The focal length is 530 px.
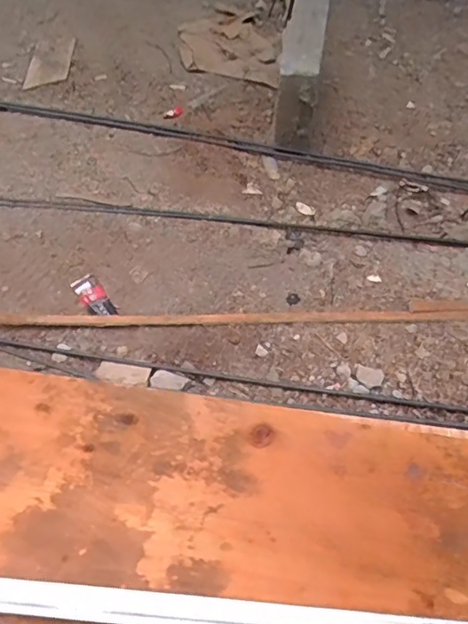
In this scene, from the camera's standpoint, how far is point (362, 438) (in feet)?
2.192

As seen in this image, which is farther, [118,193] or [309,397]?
[118,193]

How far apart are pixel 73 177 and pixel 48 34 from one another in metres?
0.574

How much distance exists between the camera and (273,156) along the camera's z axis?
1126mm

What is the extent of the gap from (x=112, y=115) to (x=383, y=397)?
0.898 meters

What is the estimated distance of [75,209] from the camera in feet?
3.458

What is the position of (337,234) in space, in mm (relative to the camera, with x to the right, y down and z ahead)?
(201, -149, 1010)

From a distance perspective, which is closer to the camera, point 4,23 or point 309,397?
point 309,397

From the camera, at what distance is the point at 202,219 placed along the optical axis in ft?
3.357

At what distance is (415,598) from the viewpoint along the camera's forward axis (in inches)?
22.46

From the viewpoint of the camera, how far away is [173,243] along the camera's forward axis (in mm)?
1011

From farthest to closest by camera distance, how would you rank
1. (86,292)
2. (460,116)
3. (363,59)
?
(363,59) > (460,116) > (86,292)

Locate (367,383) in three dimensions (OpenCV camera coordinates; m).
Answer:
(0.216, 0.117, 0.842)

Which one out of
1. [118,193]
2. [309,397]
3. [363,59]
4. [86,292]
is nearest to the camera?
[309,397]

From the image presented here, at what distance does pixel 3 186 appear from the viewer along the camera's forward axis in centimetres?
109.9

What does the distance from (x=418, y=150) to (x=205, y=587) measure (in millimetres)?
964

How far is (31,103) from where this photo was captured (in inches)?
49.08

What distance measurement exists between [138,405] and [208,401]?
0.094m

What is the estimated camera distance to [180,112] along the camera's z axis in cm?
122.3

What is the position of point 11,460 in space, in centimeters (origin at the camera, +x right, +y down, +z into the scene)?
(-28.0, 18.7, 66.6)

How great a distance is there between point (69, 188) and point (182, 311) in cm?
38.2

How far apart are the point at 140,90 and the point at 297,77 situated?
18.67 inches
